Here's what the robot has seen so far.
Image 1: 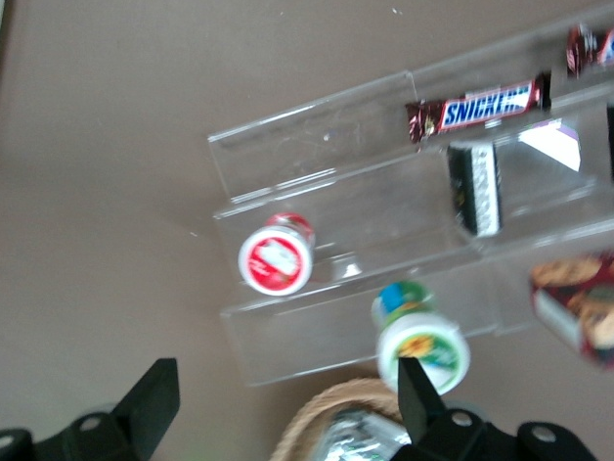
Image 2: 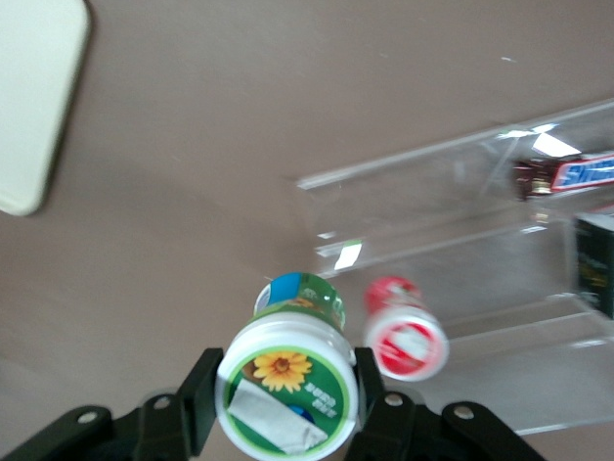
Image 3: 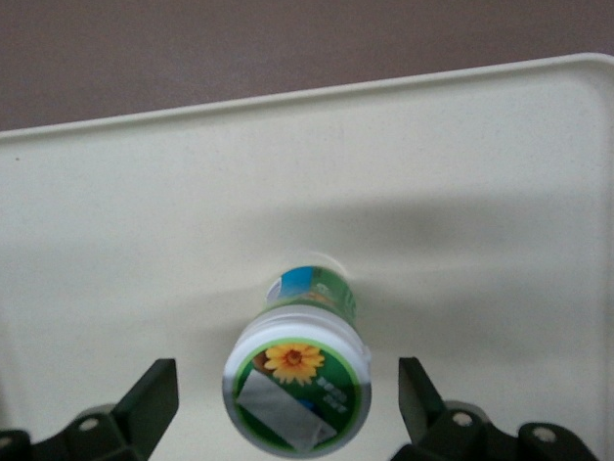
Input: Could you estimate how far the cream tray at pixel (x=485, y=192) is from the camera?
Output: Around 20.0 cm.
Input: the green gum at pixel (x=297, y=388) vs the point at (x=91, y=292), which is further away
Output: The point at (x=91, y=292).
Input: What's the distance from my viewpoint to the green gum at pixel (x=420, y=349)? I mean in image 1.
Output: Around 24.1 cm.
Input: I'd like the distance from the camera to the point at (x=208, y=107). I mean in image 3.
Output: Around 19.9 cm.
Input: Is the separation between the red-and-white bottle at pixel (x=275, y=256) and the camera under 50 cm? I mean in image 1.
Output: Yes.
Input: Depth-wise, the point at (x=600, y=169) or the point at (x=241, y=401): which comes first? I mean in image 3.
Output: The point at (x=241, y=401).
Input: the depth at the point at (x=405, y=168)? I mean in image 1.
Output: Around 43.2 cm.
